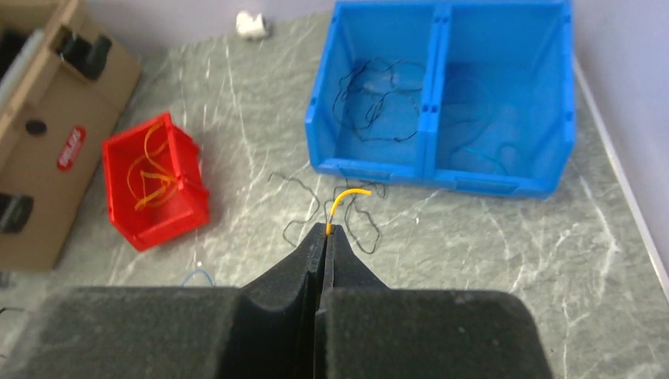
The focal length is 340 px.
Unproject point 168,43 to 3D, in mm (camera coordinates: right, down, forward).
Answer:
(-349, -292, 688)

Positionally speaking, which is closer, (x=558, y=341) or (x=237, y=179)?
(x=558, y=341)

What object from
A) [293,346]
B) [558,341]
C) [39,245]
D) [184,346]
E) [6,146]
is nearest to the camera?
[184,346]

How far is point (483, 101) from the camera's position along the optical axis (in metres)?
0.511

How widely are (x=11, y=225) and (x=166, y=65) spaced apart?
0.389 metres

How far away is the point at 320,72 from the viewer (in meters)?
0.453

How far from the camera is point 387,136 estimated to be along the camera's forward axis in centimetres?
52.0

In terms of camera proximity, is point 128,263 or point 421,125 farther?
point 128,263

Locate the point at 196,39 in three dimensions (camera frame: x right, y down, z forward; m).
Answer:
(-0.291, -0.297, 0.683)

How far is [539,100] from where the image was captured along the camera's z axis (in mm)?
459

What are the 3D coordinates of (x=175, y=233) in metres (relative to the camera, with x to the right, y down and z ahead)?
(-0.246, 0.068, 0.507)

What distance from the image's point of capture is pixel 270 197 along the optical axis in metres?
0.531

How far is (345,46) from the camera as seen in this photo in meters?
0.524

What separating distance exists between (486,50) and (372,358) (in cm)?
56.4

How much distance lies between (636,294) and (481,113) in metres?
0.292

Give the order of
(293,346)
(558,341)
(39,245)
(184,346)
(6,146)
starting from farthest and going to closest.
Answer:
(39,245) > (6,146) > (558,341) > (293,346) > (184,346)

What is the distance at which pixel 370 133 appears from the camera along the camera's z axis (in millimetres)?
527

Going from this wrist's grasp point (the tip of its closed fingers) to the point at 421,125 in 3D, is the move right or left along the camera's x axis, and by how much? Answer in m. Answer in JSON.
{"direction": "right", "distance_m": 0.100}

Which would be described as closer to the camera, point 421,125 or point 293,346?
point 293,346

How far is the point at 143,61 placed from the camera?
0.693 metres

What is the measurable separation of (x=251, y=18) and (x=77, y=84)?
30.7cm

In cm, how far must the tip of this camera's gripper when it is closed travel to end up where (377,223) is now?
34.0

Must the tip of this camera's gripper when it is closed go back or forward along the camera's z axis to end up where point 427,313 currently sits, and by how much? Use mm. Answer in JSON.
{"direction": "back", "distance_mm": 118}

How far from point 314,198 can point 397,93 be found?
0.211 meters

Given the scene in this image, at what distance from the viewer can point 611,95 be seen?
1.590 feet

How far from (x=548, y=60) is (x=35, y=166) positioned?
0.739m

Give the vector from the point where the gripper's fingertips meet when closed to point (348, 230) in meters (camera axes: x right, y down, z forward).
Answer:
(0.016, 0.042, 0.335)
